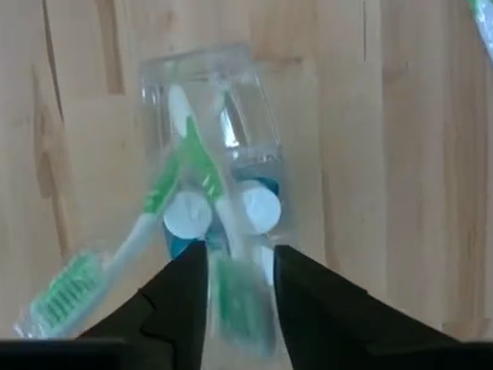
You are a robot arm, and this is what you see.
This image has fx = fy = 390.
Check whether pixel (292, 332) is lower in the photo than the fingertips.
Yes.
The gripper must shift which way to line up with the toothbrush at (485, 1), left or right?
Right, judging by the image.
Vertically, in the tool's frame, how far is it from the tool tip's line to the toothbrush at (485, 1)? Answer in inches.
A correction of 3.4 inches up.
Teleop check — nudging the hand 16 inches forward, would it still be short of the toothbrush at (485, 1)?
no
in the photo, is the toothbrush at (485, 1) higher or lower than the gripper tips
In the photo, the toothbrush at (485, 1) appears higher than the gripper tips.
